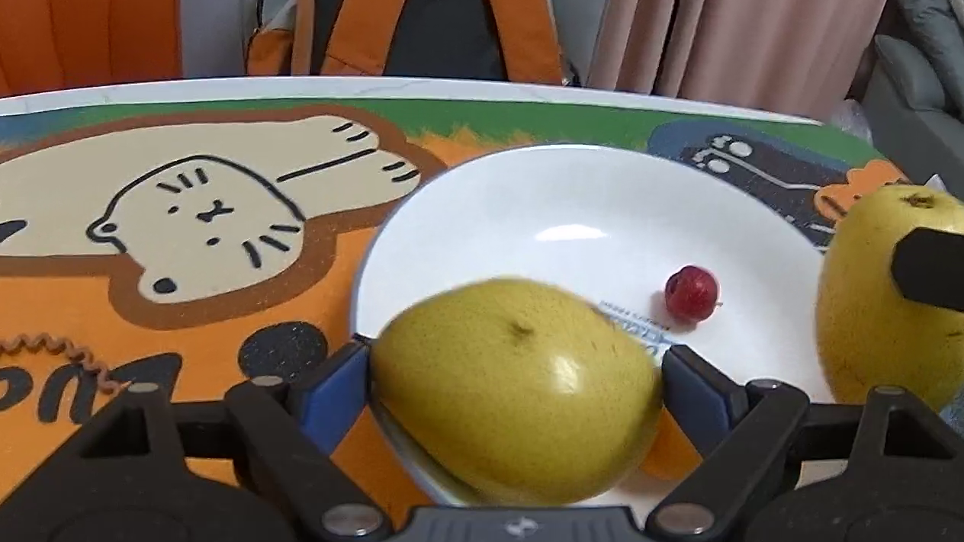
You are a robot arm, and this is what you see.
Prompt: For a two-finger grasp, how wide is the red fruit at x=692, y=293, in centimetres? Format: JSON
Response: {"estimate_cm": 2.3}

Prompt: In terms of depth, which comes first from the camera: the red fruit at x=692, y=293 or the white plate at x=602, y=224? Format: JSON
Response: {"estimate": "red fruit"}

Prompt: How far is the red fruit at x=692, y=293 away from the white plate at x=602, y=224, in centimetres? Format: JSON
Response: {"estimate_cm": 5.8}

